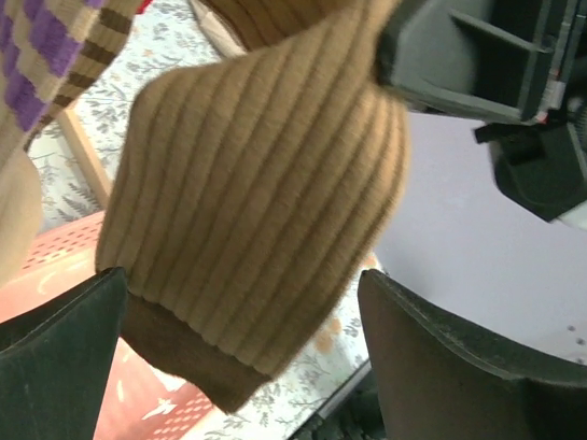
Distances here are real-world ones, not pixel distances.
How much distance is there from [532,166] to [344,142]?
19.0 cm

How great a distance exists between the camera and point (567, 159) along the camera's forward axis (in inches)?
10.08

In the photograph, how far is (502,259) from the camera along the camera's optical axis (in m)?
0.807

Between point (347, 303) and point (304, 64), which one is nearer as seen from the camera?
point (304, 64)

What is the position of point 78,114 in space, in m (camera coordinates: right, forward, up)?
(-0.264, 0.543, 0.130)

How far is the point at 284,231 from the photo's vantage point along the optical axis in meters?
0.121

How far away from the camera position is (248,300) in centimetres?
12.8

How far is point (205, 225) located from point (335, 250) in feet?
0.116

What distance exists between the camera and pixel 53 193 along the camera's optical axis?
0.477 m

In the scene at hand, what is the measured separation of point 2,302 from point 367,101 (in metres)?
0.410

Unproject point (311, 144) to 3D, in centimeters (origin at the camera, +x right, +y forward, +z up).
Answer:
(0.4, 11.4, 1.8)

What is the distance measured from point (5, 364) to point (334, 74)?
0.296ft

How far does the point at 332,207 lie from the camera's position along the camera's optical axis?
117 mm

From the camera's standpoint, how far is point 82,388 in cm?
10.5

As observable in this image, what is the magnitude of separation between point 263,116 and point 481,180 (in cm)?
74.9

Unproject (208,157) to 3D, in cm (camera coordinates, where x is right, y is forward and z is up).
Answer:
(-2.2, 11.7, 1.6)

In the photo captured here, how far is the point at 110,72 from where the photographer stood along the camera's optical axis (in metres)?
0.610

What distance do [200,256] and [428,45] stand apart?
3.19 inches

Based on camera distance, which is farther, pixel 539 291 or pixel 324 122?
pixel 539 291

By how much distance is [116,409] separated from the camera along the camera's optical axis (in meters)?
0.424

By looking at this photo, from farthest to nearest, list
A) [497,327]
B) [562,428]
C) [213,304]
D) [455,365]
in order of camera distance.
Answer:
[497,327] > [213,304] > [455,365] > [562,428]

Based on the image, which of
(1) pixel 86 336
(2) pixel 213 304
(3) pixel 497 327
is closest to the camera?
(1) pixel 86 336

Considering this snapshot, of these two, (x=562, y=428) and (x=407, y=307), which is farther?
(x=407, y=307)
